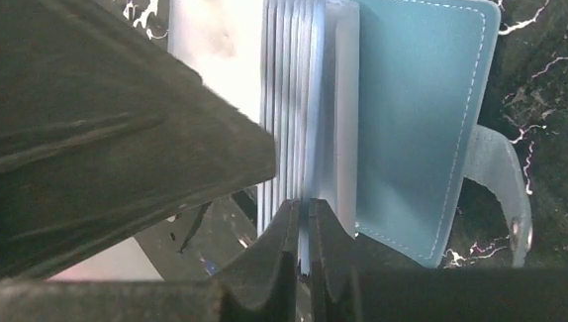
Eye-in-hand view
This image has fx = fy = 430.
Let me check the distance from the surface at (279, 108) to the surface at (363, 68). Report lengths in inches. The distance of the surface at (279, 108) from the surface at (363, 68) is about 1.9 inches.
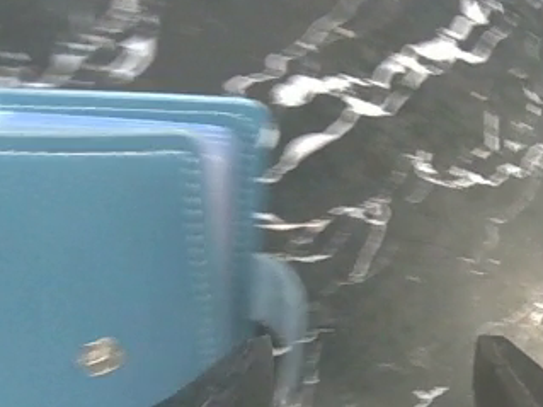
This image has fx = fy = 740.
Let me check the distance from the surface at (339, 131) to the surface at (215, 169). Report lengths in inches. The distance of the surface at (339, 131) from the surface at (215, 169) is about 8.7 inches.
